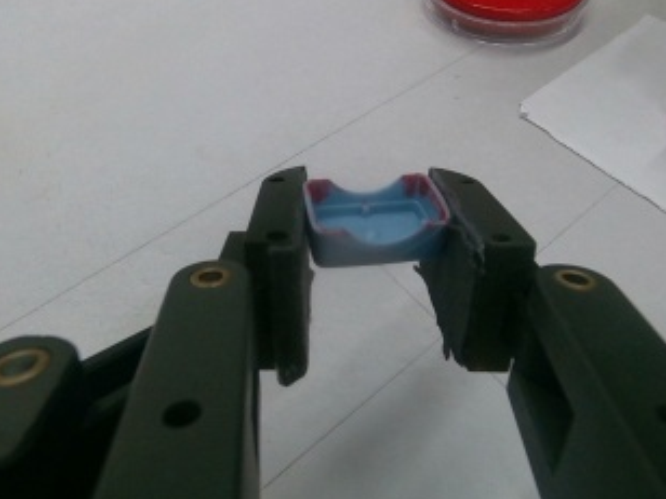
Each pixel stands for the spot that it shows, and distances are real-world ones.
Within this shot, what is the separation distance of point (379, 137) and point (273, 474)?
13.2 cm

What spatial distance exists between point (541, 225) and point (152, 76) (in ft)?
0.607

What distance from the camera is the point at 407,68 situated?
21.8 cm

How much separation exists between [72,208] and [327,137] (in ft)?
0.339

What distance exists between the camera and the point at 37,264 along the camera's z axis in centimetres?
16.5

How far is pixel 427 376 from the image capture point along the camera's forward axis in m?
0.137

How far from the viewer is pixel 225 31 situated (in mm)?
242

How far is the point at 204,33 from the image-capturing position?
242mm

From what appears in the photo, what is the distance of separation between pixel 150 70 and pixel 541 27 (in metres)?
0.186

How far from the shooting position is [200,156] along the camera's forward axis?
0.192 metres

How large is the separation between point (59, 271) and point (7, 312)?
2.0 centimetres

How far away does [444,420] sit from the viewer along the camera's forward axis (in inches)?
5.13

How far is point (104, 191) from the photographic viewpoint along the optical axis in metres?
0.183

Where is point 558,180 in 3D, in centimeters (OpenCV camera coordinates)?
(8.5, -2.6, 17.7)

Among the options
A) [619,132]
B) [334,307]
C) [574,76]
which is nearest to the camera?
[334,307]

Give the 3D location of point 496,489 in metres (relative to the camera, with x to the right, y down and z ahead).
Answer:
(0.042, 0.062, 0.120)

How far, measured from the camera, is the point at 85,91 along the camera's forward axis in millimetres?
219

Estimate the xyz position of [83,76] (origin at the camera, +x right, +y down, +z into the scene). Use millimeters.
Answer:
(-120, -83, 226)

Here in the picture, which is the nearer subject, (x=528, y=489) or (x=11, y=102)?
(x=528, y=489)

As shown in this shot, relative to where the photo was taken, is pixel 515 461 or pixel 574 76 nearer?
pixel 515 461

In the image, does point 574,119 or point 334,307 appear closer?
point 334,307

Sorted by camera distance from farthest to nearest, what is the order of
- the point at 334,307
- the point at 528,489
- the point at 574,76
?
1. the point at 574,76
2. the point at 334,307
3. the point at 528,489

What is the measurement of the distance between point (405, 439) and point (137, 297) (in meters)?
0.097
